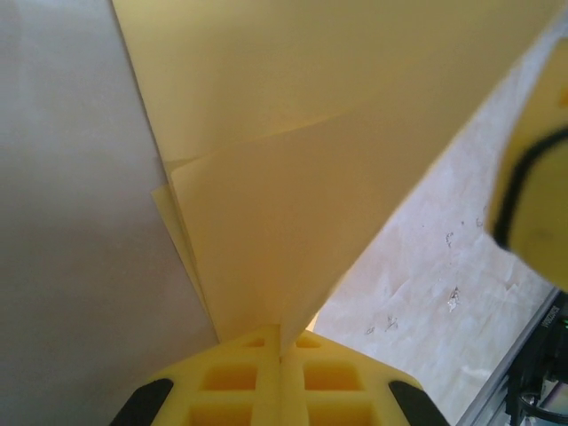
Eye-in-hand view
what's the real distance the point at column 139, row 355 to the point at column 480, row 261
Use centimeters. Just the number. 20.4
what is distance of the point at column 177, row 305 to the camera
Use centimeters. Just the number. 8.4
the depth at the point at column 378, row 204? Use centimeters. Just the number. 13.0
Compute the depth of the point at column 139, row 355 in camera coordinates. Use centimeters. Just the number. 8.0
